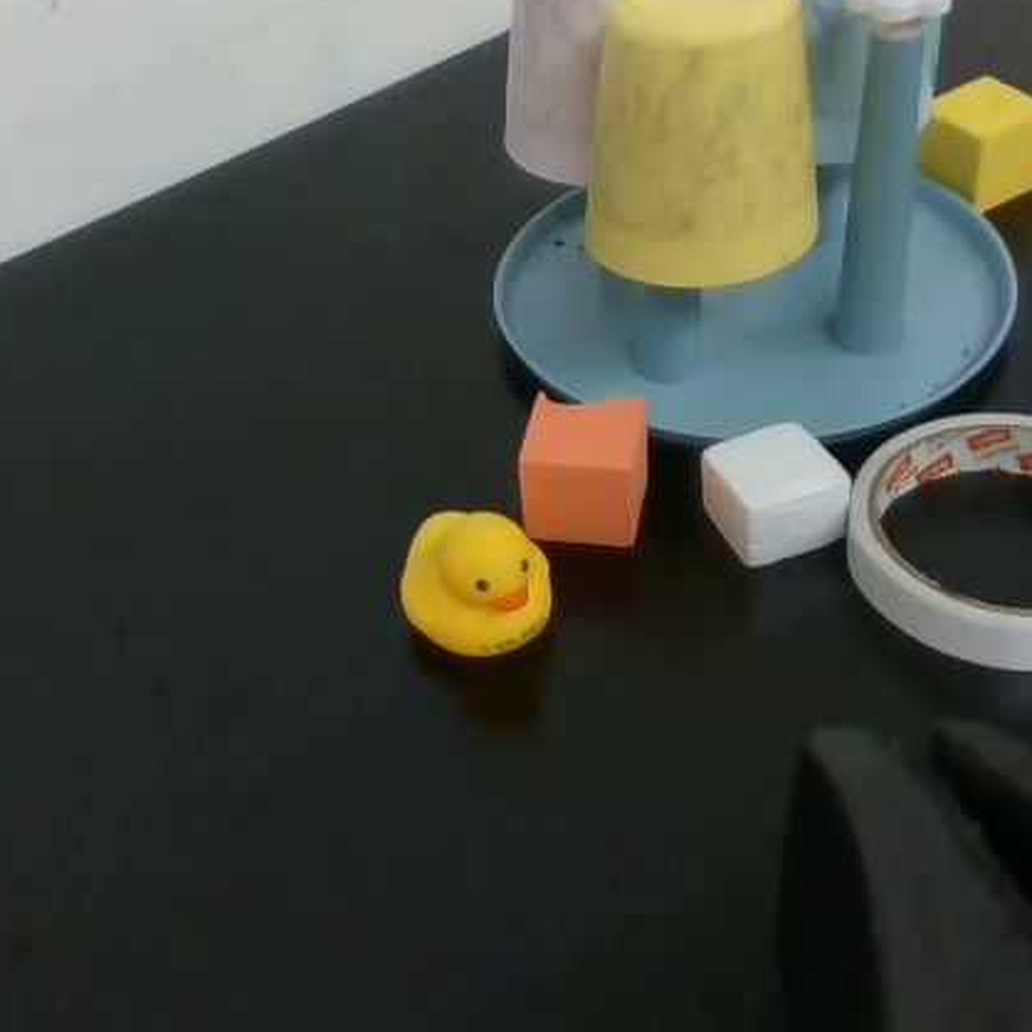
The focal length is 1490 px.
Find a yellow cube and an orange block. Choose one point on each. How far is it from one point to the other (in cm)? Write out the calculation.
Yellow cube: at (988, 132), depth ≈ 57.8 cm
Orange block: at (583, 453), depth ≈ 47.2 cm
Difference in the image plane ≈ 21.3 cm
Depth difference = 57.8 - 47.2 = 10.6 cm
Straight-line distance = sqrt(difference in the image plane^2 + depth difference^2) = sqrt(21.3^2 + 10.6^2) = 23.8 cm
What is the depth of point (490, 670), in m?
0.46
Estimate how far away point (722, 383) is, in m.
0.54
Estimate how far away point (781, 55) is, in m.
0.45
